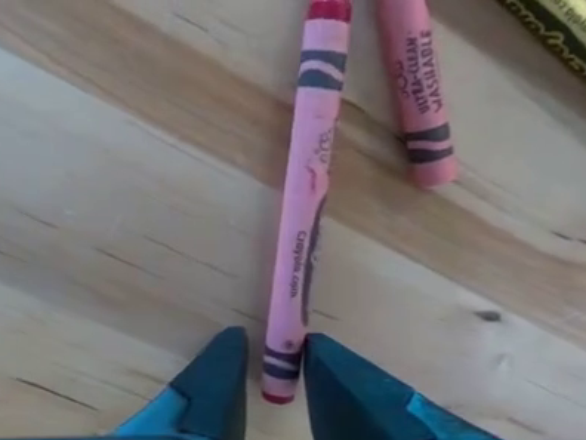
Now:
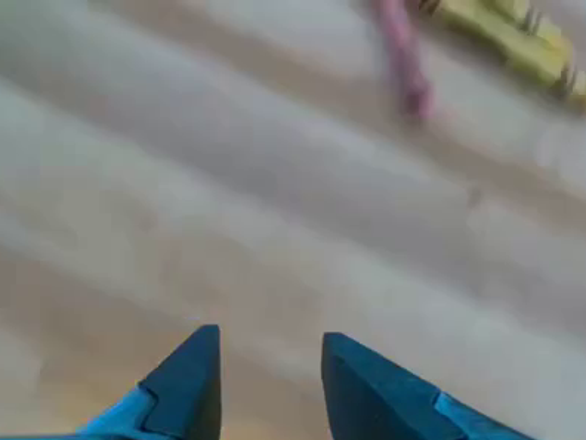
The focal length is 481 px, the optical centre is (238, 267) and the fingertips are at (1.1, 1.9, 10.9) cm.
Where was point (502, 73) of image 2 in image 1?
[585, 107]
